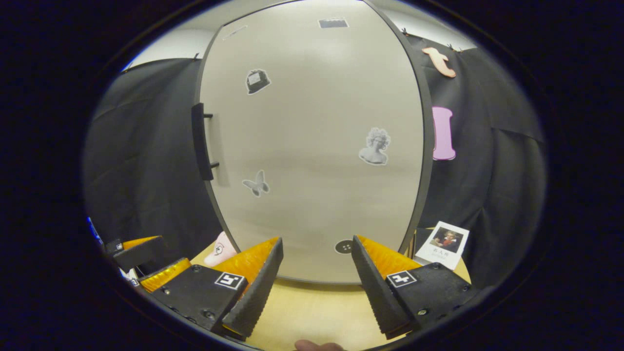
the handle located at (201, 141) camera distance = 17.5 cm
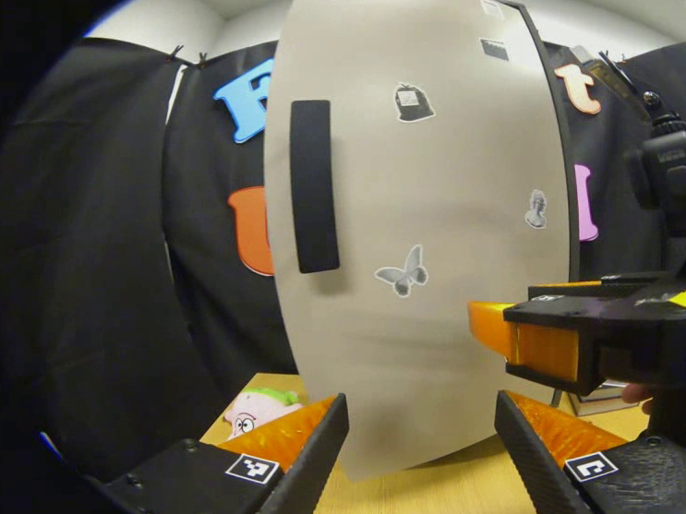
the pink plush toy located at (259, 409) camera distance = 53.9 cm
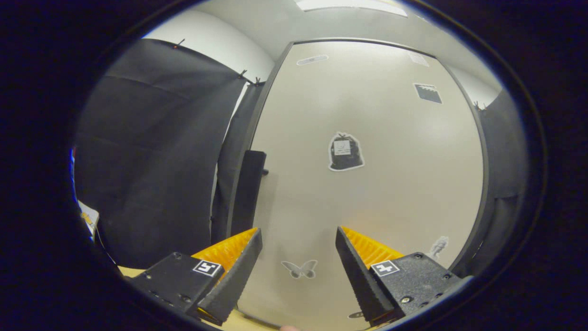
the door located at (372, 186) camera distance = 14.1 cm
